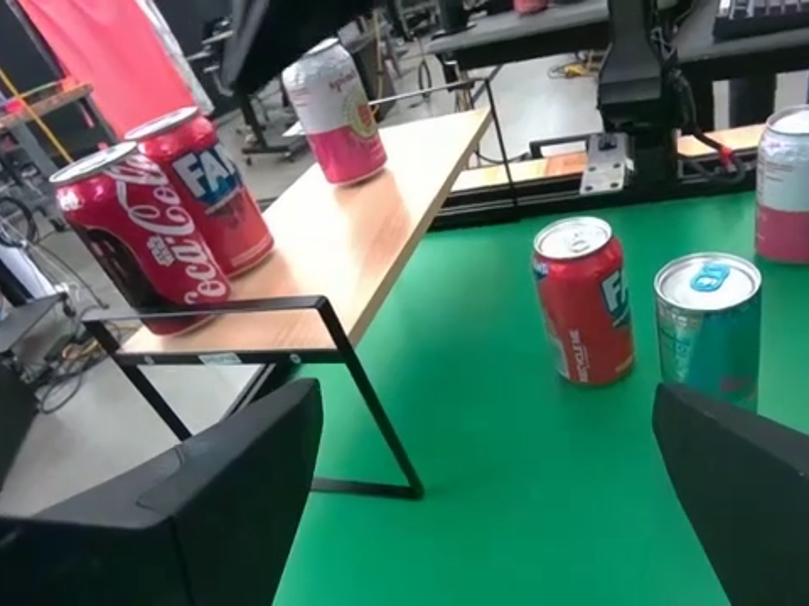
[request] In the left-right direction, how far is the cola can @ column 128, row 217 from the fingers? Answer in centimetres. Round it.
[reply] Left by 20 cm.
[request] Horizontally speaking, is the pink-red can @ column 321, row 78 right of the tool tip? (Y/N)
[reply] N.
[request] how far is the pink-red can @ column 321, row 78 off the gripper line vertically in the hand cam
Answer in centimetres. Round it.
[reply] Up by 8 cm.
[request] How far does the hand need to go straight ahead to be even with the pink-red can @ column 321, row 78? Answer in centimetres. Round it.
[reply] 41 cm.
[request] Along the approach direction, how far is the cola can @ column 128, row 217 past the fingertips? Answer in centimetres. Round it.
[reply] 24 cm.
